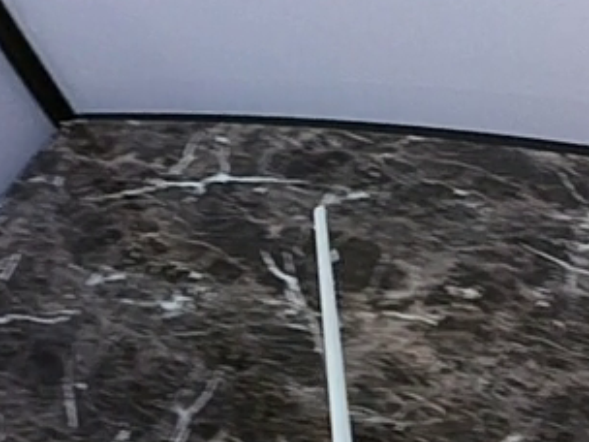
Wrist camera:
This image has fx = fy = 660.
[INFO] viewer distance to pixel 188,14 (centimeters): 71
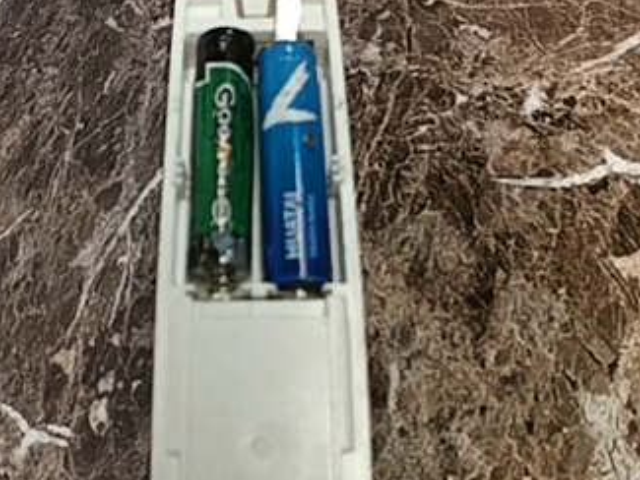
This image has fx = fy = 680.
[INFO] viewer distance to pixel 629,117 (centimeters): 24
